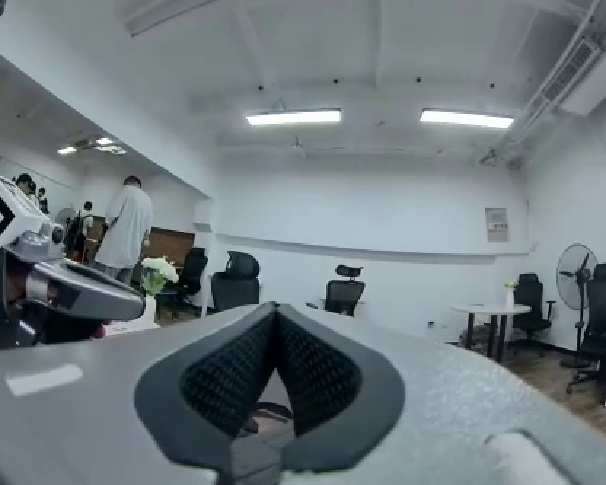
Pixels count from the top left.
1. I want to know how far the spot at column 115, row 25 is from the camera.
3.8ft
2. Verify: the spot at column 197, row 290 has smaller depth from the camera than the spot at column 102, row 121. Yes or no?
No
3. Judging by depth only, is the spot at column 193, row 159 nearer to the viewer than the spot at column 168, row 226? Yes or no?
Yes
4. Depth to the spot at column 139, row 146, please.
6.9ft
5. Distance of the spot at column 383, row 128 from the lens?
9.9ft
